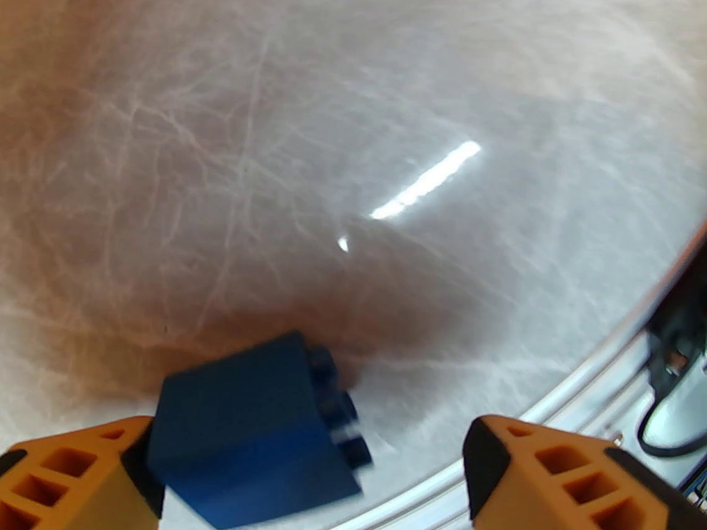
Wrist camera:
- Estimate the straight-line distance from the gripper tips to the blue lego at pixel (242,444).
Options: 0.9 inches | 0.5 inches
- 0.9 inches
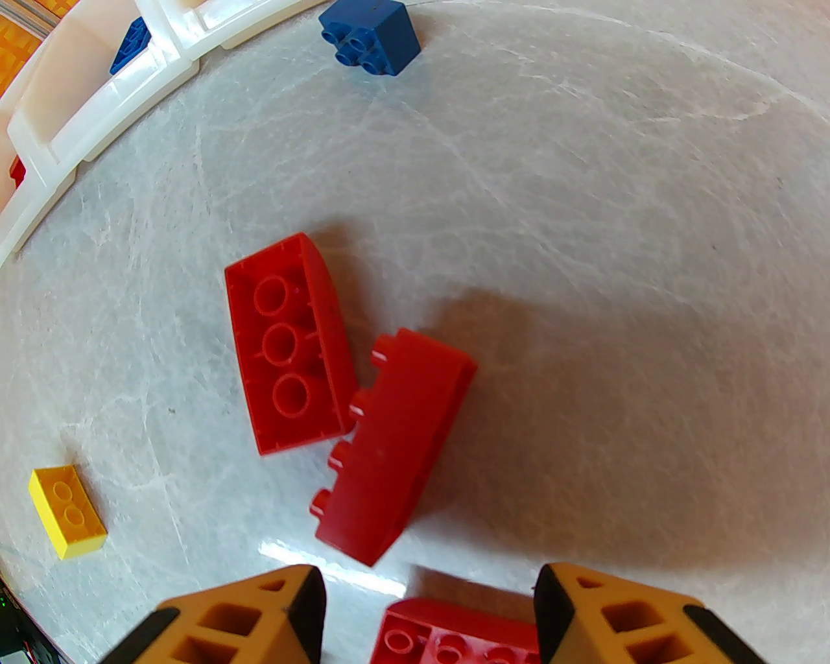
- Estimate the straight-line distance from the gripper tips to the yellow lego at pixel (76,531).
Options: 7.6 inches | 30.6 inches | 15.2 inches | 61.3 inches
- 7.6 inches
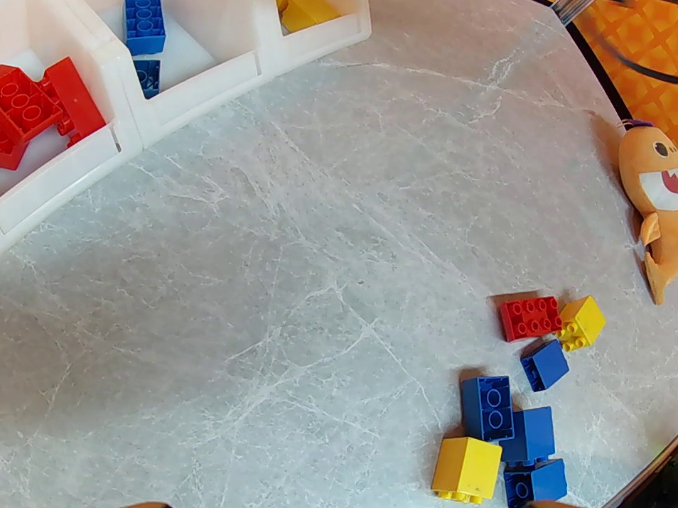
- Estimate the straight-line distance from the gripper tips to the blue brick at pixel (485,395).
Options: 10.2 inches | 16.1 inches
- 10.2 inches
